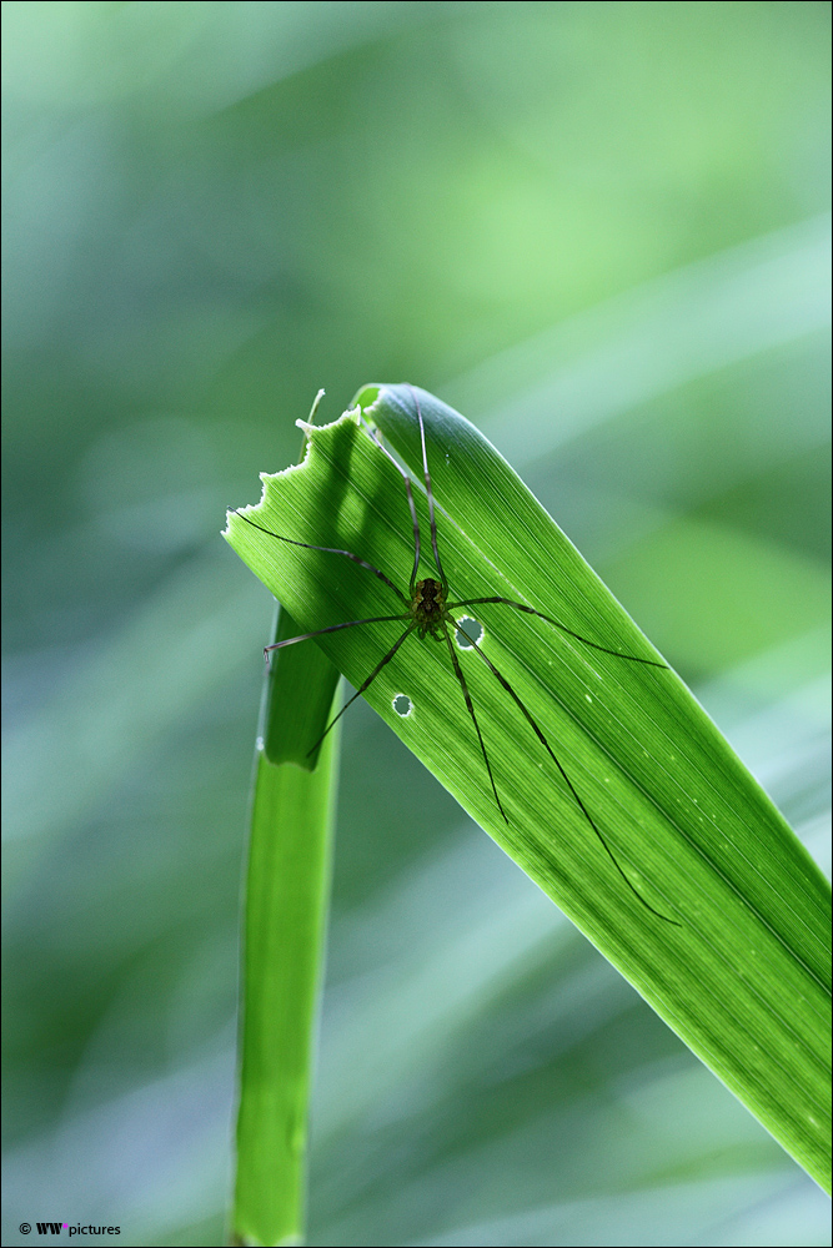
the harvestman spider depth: 8.0 cm
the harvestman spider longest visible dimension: 5.3 cm
